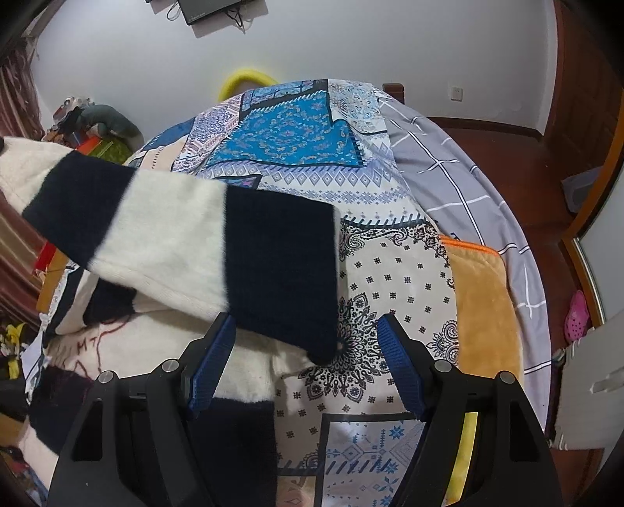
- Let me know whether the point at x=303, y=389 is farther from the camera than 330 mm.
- No
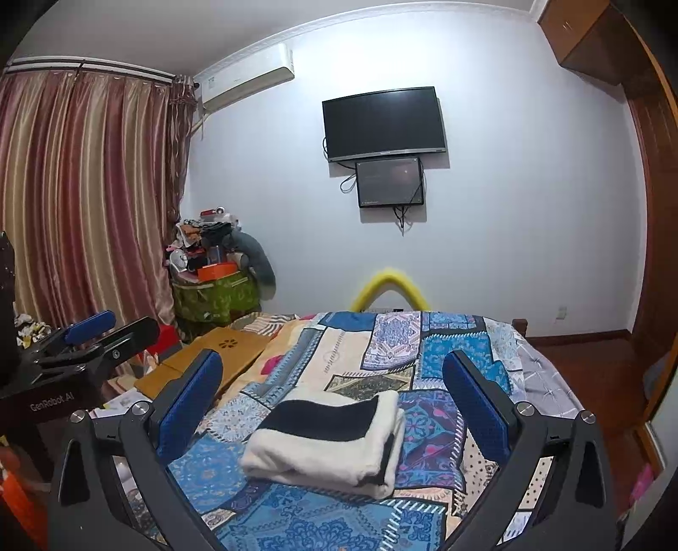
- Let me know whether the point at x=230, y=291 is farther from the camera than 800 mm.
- Yes
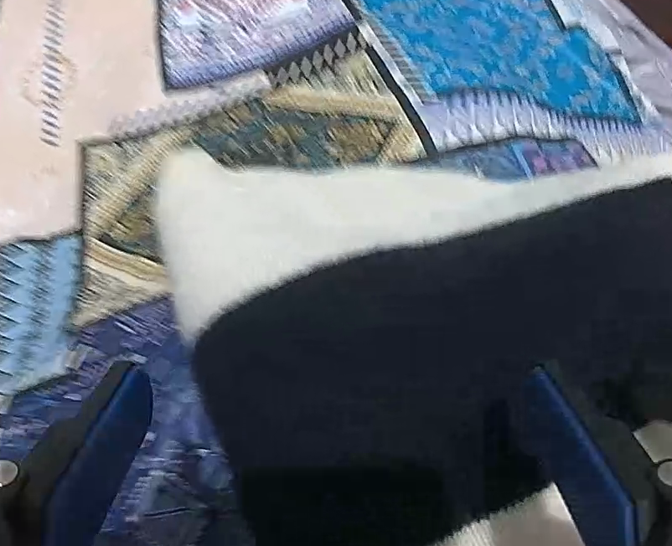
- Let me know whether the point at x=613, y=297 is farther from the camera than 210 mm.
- No
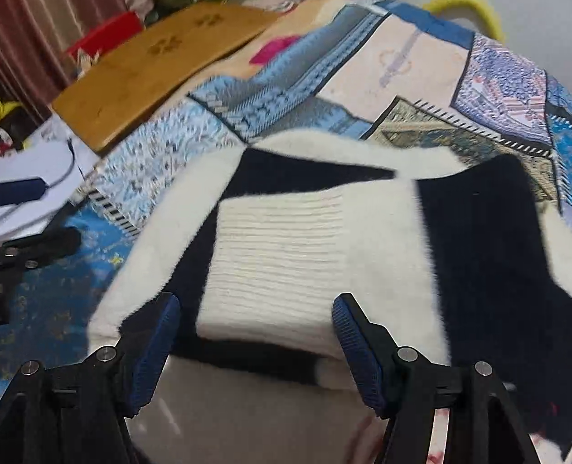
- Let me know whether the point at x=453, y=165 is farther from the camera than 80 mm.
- Yes
